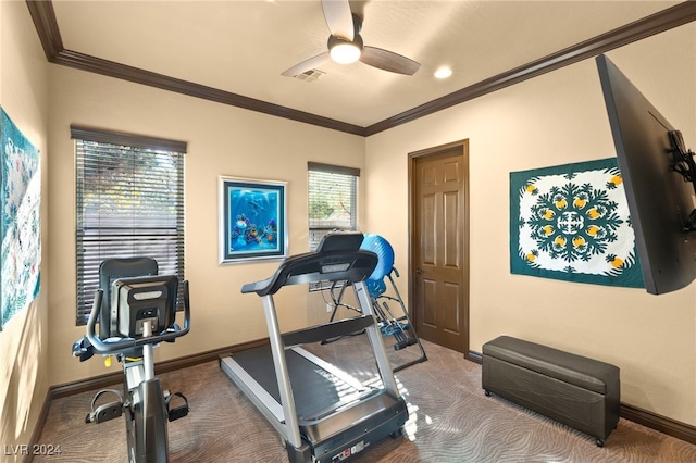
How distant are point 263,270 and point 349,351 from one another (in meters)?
1.45

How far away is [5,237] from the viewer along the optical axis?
64.2 inches

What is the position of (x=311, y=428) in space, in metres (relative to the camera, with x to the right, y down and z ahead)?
(-0.23, 1.23, 2.02)

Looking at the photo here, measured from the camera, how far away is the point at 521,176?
3178 mm

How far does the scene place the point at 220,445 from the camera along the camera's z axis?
88.7 inches

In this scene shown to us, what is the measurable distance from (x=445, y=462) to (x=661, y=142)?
208 cm

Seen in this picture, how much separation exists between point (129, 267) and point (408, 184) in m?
3.26

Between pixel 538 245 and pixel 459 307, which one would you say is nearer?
pixel 538 245

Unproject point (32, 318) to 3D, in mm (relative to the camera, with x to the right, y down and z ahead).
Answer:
(-2149, 595, 2205)

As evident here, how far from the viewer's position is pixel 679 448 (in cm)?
222

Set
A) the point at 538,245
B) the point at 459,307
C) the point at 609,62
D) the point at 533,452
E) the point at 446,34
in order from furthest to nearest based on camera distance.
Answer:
the point at 459,307 → the point at 538,245 → the point at 446,34 → the point at 533,452 → the point at 609,62

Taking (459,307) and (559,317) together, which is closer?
(559,317)

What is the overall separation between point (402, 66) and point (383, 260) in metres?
1.94

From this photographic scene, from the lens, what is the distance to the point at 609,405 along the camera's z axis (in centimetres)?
223

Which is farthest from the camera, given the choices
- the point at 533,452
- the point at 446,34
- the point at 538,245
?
the point at 538,245

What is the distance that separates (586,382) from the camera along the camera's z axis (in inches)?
89.9

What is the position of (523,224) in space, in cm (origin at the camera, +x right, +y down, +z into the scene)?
(172, -7, 317)

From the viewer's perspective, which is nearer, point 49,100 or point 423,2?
point 423,2

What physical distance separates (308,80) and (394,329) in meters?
2.82

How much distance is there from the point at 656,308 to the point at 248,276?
379 centimetres

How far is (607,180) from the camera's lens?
8.59 ft

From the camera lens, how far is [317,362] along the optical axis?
3.37 m

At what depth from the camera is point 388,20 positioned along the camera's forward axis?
2.40 metres
